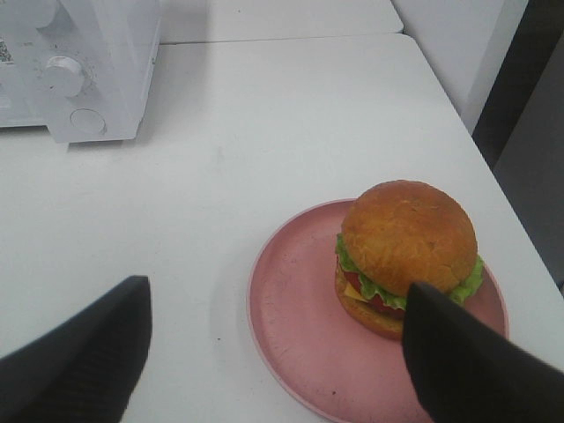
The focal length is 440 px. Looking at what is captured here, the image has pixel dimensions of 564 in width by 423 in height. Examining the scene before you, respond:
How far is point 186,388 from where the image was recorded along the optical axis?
13.23 inches

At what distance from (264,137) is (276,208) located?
11.5 centimetres

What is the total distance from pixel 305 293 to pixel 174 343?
0.115 m

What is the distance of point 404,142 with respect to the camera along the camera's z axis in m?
0.524

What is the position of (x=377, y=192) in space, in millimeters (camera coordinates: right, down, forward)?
(75, -2, 345)

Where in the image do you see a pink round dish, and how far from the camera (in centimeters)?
(291, 318), 36.5 centimeters

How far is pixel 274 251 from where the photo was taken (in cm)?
39.6

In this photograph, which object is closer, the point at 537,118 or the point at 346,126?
the point at 346,126

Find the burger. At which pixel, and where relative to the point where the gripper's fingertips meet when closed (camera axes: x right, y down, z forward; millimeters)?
(406,257), offset (87, 12, 188)

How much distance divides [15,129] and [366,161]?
42.9 cm

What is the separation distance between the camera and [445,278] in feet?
1.011

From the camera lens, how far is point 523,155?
42.16 inches

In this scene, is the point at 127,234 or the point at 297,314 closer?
the point at 297,314

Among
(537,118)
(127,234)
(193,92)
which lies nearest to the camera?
(127,234)

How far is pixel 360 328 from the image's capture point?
360 mm

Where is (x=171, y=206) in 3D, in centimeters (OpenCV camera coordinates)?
(-11.6, 1.2, 46.1)

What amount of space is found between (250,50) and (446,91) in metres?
0.291

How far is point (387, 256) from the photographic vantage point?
0.313 metres

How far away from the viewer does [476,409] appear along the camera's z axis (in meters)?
0.088
